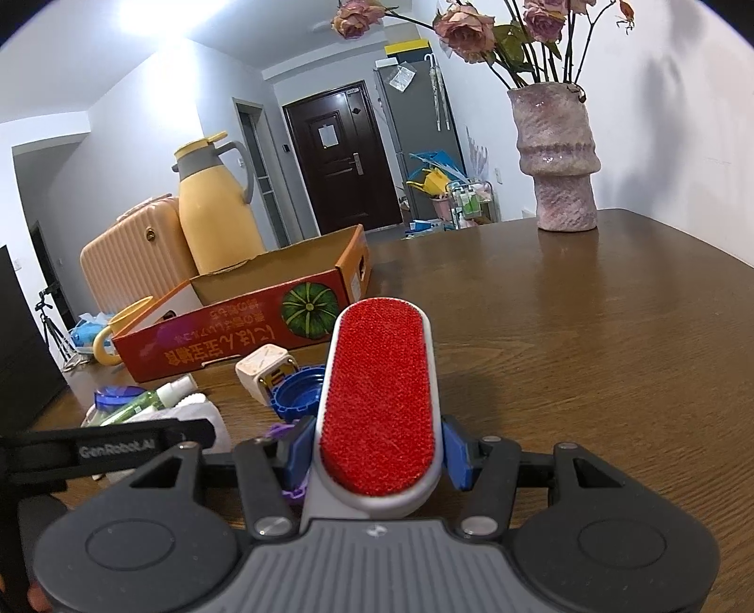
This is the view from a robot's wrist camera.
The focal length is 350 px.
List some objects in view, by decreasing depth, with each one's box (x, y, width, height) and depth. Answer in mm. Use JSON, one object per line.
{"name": "yellow watering can", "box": [407, 168, 43, 29], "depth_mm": 2426}
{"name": "pink suitcase", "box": [80, 194, 118, 119], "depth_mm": 562}
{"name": "yellow thermos jug", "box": [172, 132, 93, 142], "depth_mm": 554}
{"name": "yellow mug", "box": [93, 296, 62, 70], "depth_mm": 449}
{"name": "pink textured vase", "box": [508, 83, 93, 149], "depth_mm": 400}
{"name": "red cardboard box", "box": [113, 225, 258, 157], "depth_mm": 322}
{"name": "beige cube", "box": [236, 344, 62, 62], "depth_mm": 260}

